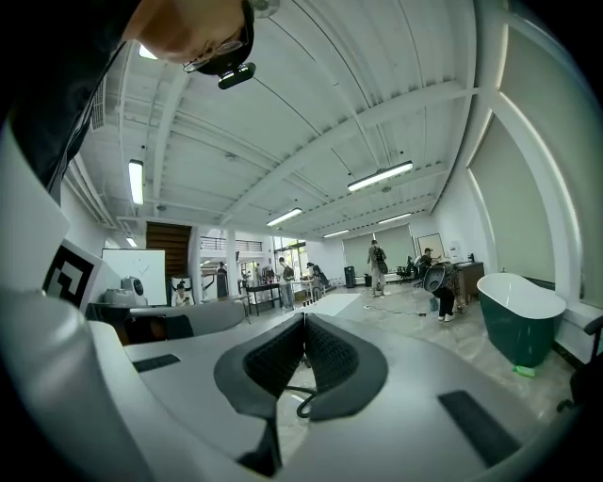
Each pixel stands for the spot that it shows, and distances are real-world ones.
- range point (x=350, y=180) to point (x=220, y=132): 8ft.
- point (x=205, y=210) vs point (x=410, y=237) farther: Point (x=410, y=237).
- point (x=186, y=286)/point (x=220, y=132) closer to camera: Point (x=220, y=132).
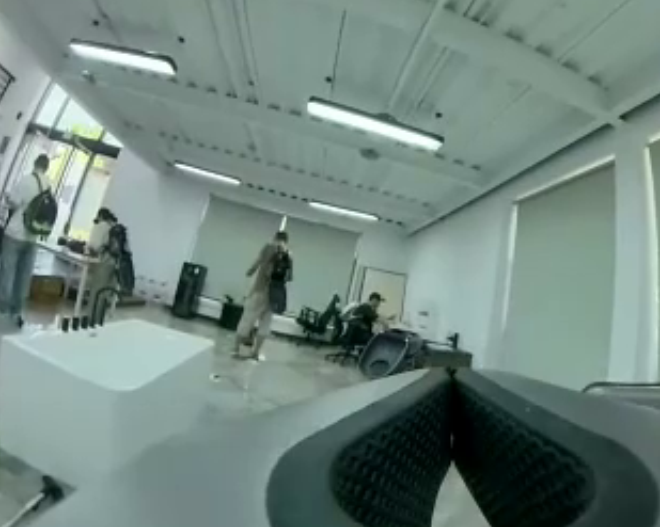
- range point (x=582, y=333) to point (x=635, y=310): 2ft.
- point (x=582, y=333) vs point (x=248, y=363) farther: Point (x=248, y=363).
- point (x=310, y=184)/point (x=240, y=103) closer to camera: Point (x=240, y=103).
